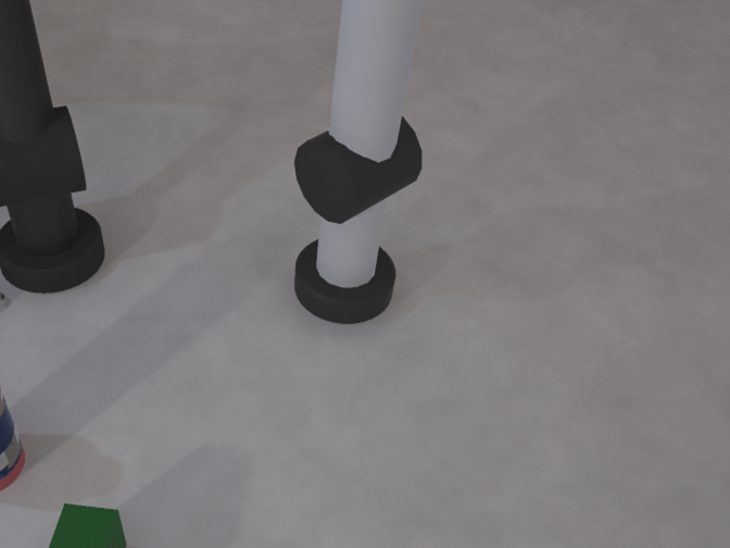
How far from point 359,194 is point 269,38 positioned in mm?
625

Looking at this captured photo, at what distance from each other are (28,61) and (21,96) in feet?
0.102

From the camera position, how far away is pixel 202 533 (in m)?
0.634

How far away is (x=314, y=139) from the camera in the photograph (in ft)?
2.269

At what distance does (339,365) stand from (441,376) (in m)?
0.101

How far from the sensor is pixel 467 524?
667 mm

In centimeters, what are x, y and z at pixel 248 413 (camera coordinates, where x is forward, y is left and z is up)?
(72.1, 10.8, -13.0)

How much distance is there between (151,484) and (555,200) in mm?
603

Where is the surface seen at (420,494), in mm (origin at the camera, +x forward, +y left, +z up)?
(683, -48, -191)

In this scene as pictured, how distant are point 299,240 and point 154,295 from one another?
178mm

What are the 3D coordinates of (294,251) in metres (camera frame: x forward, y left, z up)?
(0.881, 0.079, 0.025)

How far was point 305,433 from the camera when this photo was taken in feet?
2.340

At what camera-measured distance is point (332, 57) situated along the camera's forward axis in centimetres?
119.3

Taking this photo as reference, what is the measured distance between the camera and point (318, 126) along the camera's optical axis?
105.9 centimetres

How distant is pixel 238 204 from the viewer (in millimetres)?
928

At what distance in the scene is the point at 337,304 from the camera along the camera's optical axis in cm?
78.8

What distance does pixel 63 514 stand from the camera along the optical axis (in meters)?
0.573
